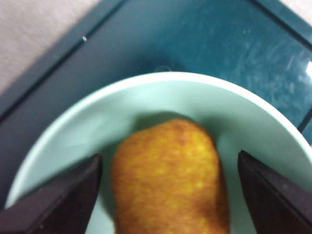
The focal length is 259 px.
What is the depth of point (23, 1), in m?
0.167
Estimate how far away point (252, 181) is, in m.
0.104
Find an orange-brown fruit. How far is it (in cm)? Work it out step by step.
Location: (167, 179)
Edges: (110, 175), (223, 175)
Size in the image = 223 − 110 = 113 px
Actual size ≈ 5.0 cm
Depth = focal length × actual size / size in the image = 259 × 5.0 / 113 = 11.5 cm
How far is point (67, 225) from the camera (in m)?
0.091
